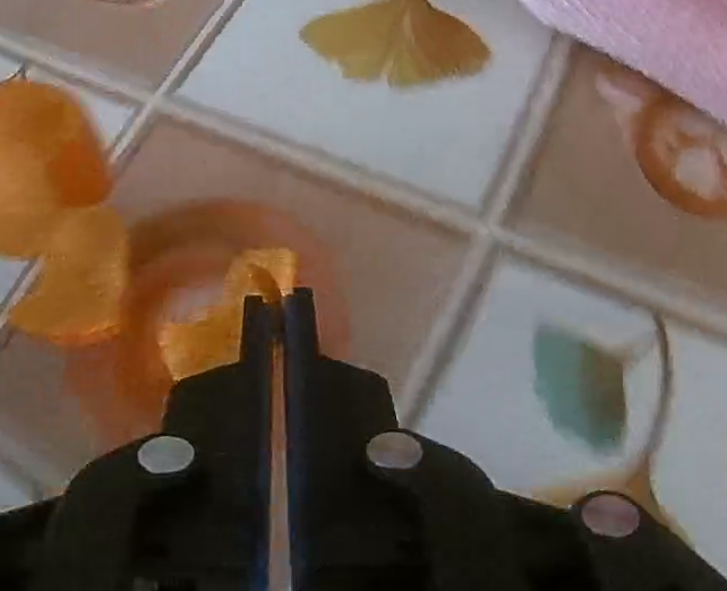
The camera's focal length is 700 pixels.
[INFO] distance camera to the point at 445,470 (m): 0.082
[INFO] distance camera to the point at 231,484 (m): 0.082
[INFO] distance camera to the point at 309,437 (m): 0.090
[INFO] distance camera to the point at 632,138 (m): 0.164
